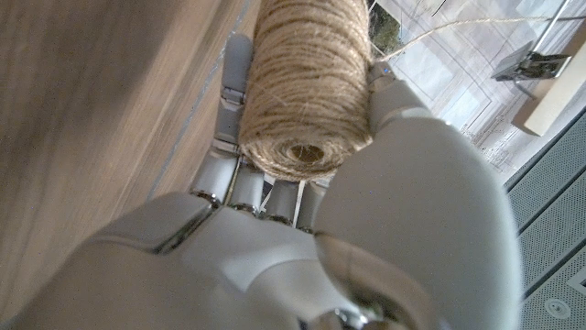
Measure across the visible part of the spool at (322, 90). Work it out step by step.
Physical size ~ 5.8 cm
Edge pixels: (246, 89), (368, 91)
Size in pixels = sqrt((368 - 246)**2 + (91 - 89)**2) = 122 px
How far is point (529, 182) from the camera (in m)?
1.13
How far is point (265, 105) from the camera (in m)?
0.09
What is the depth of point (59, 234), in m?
0.20
